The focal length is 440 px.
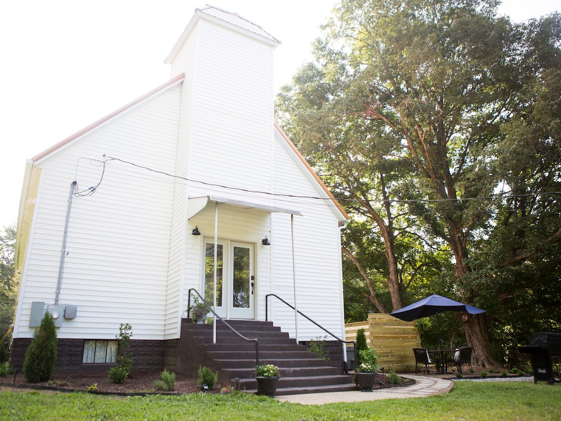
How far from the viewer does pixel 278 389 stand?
707cm

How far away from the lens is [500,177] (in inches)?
507

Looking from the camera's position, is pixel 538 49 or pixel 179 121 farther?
pixel 538 49

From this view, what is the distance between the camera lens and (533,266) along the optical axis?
12935 mm

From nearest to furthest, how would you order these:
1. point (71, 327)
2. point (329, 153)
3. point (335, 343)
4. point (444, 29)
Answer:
point (71, 327)
point (335, 343)
point (444, 29)
point (329, 153)

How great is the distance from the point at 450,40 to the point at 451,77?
1.64m

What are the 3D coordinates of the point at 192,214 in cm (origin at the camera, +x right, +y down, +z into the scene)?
(-190, 10, 954)

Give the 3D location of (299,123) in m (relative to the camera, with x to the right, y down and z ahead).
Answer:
(0.82, -3.65, 18.38)

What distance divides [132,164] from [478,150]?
1124cm

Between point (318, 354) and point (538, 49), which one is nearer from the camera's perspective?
point (318, 354)

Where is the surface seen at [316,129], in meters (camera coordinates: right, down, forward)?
(1.47, -3.33, 17.95)

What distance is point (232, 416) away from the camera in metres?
4.81

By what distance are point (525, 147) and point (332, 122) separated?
755 cm

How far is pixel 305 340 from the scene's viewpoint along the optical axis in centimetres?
1072

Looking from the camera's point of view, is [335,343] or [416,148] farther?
[416,148]

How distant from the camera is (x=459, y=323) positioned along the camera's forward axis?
62.9ft

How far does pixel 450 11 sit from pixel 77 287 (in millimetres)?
15950

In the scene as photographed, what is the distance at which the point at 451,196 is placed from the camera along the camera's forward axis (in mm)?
16769

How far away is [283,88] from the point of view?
21563mm

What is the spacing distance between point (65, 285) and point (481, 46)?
14.6 meters

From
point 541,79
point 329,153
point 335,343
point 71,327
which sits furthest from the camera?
point 329,153

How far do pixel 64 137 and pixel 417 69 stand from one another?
11.6 metres

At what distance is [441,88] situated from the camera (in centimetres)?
1636
